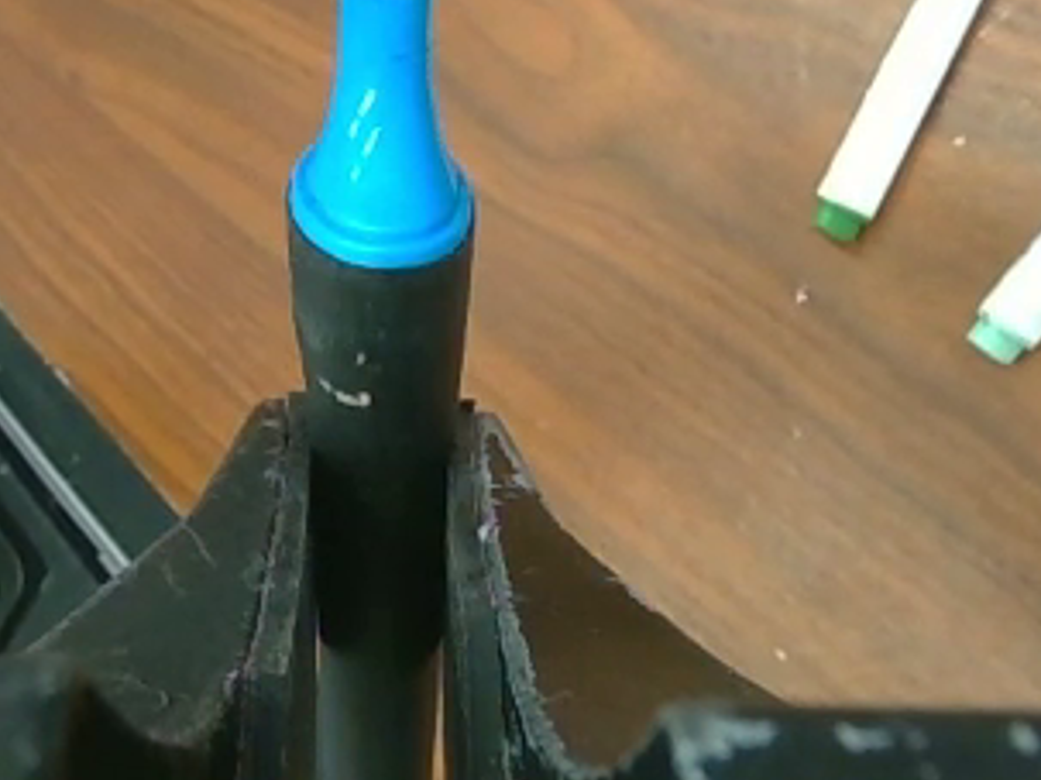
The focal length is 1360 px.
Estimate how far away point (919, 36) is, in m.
0.288
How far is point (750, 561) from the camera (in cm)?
29.9
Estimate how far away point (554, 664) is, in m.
0.078
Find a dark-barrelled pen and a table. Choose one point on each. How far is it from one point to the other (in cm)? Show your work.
Dark-barrelled pen: at (379, 362), depth ~ 11.7 cm
Table: at (750, 84), depth ~ 31.8 cm
Offset in the image plane ~ 9.9 cm
Depth offset = 31.8 - 11.7 = 20.1 cm
Distance = sqrt(offset in the image plane**2 + depth offset**2) = sqrt(9.9**2 + 20.1**2) = 22.4 cm
